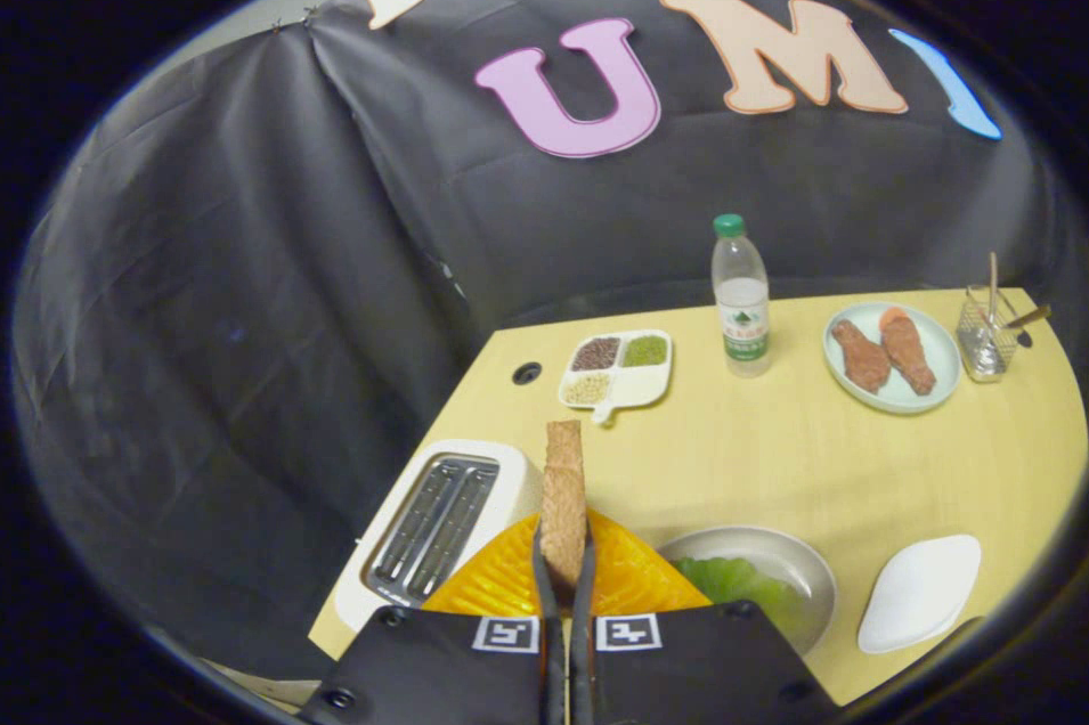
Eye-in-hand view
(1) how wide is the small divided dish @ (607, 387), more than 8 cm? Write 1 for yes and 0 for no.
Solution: 1
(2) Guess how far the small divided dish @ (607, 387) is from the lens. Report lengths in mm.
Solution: The range from the camera to the small divided dish @ (607, 387) is 497 mm.
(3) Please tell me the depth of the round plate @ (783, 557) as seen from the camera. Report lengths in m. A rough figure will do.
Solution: Looking through the camera, the round plate @ (783, 557) is about 0.24 m away.
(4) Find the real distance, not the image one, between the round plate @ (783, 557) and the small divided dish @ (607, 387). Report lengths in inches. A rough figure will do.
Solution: As the crow flies, the round plate @ (783, 557) to the small divided dish @ (607, 387) is 13 in.
